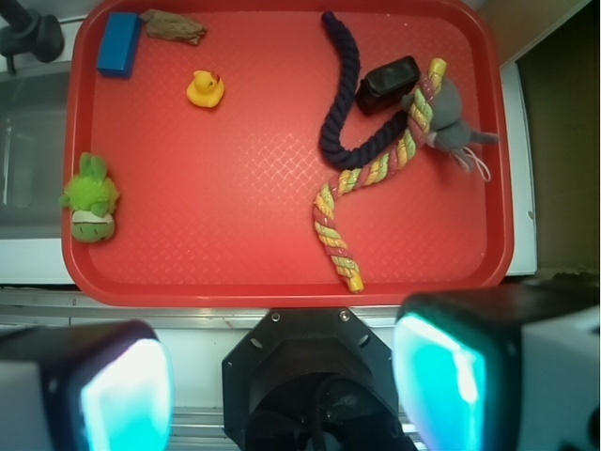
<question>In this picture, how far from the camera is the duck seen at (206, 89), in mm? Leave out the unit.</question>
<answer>275</answer>
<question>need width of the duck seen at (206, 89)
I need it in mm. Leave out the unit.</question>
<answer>33</answer>
